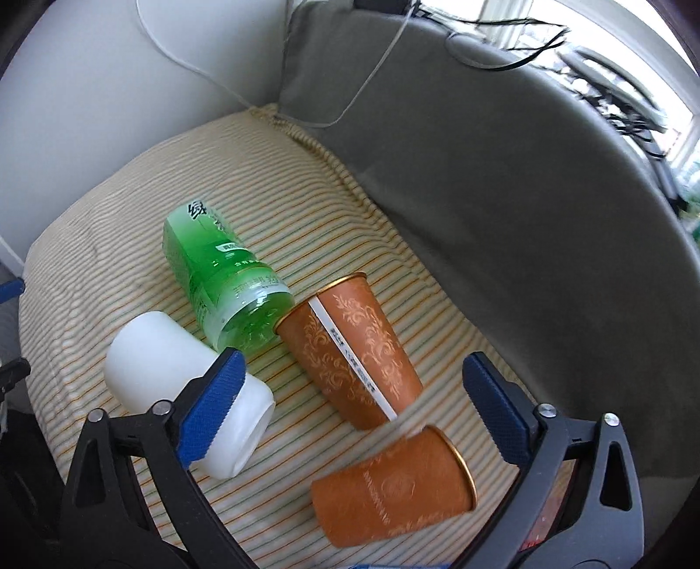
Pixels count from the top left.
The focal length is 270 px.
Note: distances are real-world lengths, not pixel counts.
[INFO] the point at column 221, row 192 ↔ the point at column 536, row 301 distance: 341 mm
[INFO] estimated depth of the point at column 200, row 235: 170 mm
[INFO] closer one (the point at column 145, row 117, the point at column 531, row 245): The point at column 531, row 245
[INFO] estimated depth of the point at column 304, row 147: 329 mm
[INFO] camera-to-point at column 249, row 203 distance: 265 mm
[INFO] range offset the point at column 221, row 192 behind the point at column 536, row 301: 58 mm
[INFO] the point at column 304, row 147 / the point at column 249, row 203 distance: 124 mm
